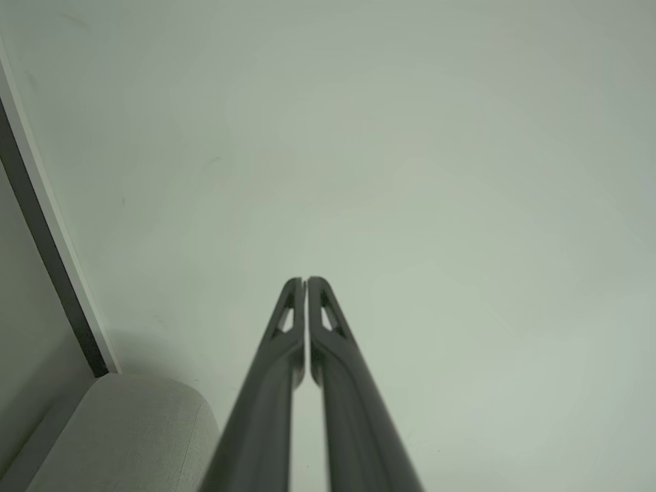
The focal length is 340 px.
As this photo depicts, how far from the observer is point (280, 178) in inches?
23.05

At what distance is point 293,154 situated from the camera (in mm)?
568

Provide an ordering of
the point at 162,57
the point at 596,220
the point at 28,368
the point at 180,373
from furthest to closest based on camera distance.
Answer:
the point at 180,373
the point at 596,220
the point at 28,368
the point at 162,57

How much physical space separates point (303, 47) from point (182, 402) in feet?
2.20

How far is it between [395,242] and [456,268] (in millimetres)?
147

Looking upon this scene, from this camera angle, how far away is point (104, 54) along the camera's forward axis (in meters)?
0.47

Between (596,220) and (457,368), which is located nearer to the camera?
(596,220)

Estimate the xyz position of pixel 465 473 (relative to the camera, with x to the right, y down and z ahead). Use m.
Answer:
(0.460, 0.758, 1.092)

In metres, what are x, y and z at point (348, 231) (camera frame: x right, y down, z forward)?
(0.039, -0.028, 0.646)

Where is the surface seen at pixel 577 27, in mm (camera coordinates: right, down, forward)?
(372, -327, 518)

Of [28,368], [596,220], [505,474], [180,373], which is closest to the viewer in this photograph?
[28,368]

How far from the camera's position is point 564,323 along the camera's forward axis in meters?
0.79

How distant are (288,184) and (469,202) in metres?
0.34

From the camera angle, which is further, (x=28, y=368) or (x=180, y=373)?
(x=180, y=373)

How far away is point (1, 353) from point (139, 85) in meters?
0.52

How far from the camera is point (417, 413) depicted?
923 millimetres

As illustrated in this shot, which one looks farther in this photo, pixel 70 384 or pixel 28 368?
pixel 70 384

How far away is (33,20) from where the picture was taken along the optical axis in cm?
43.9

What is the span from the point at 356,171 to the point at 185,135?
295 mm

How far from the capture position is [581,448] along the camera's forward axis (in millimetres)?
1053

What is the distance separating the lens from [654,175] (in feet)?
2.08

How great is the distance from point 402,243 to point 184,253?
433 millimetres

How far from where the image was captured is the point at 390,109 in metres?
0.55
